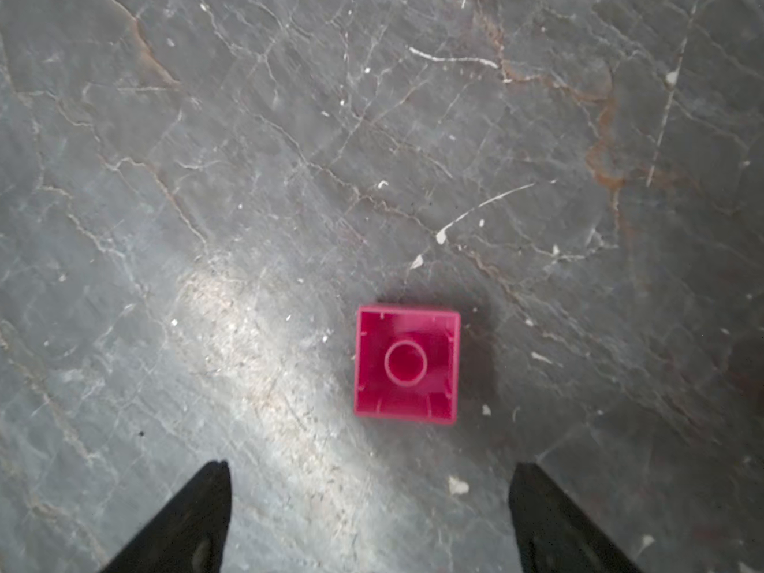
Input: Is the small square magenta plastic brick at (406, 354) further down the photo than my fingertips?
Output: no
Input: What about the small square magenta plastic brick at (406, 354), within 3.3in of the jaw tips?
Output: yes
